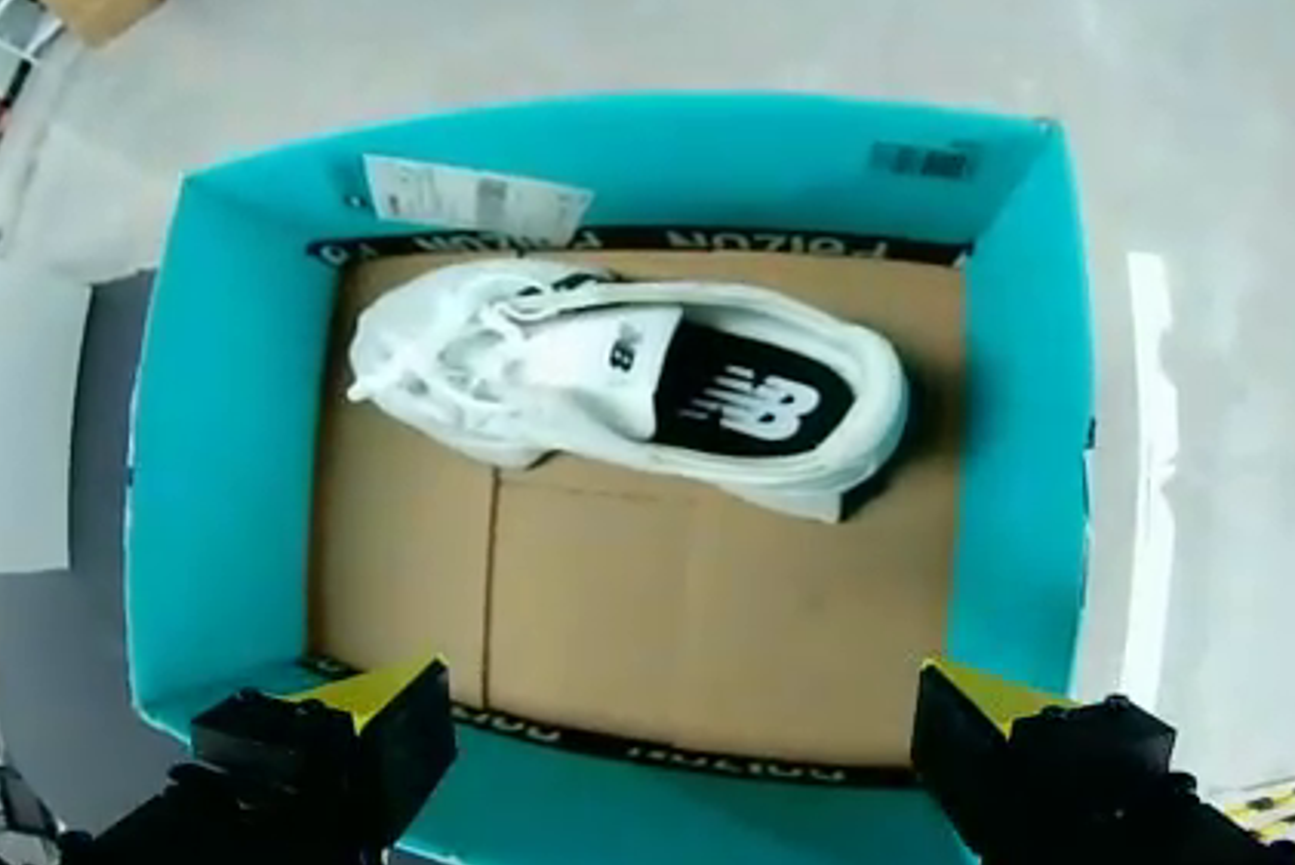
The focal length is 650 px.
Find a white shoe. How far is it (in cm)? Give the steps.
Location: (622, 383)
Edge pixels: (615, 466), (645, 281)
Size in the image = sqrt((645 - 615)^2 + (466 - 281)^2) = 187 px
Actual size: about 7.5 cm
Depth = focal length * actual size / size in the image = 650 * 7.5 / 187 = 26.1 cm
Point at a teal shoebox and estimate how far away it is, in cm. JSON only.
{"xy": [195, 484], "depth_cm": 27.6}
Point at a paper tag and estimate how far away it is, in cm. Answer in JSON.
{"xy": [469, 195], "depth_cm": 28.5}
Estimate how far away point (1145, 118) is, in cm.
103.6
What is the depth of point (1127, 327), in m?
1.019
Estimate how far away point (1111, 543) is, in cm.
99.0
